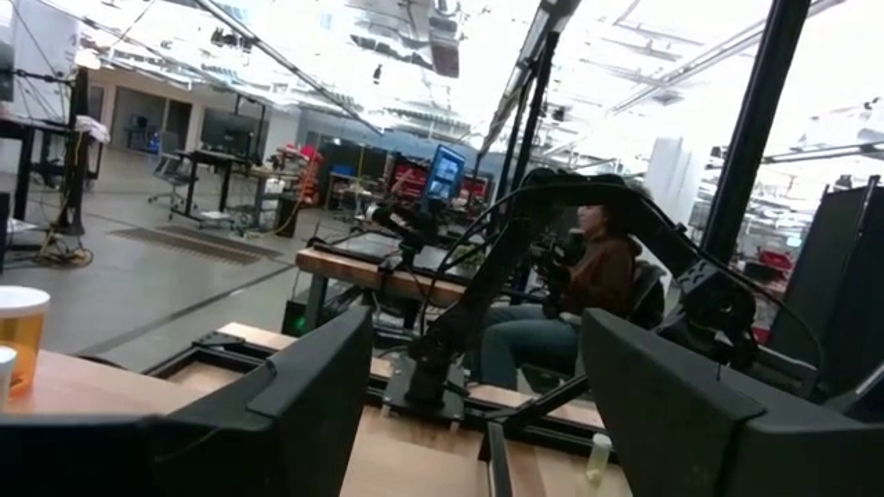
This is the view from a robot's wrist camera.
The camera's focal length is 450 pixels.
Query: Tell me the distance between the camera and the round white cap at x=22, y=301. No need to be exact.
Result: Around 11 inches
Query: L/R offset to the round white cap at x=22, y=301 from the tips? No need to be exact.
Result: Left by 11 inches
